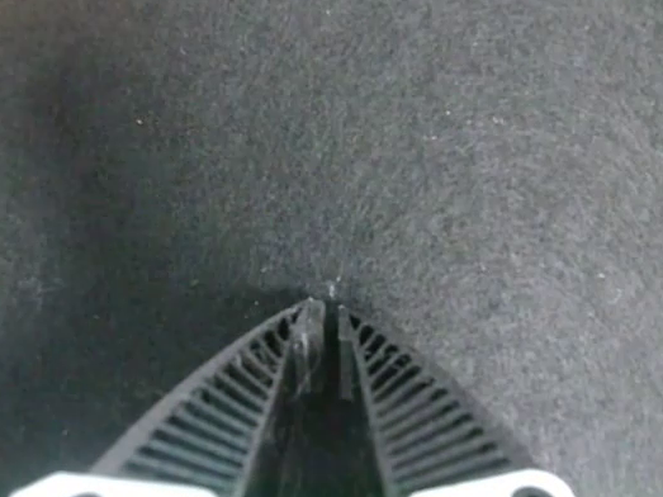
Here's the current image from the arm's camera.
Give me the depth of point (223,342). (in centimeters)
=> Maybe 14.5 cm.
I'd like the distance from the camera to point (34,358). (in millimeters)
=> I'd say 147 mm.
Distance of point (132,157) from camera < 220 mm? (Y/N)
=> Y
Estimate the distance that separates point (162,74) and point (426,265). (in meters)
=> About 0.090 m, straight-line.
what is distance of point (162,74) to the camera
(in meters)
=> Somewhere near 0.161 m.
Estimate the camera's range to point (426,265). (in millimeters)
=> 143 mm.
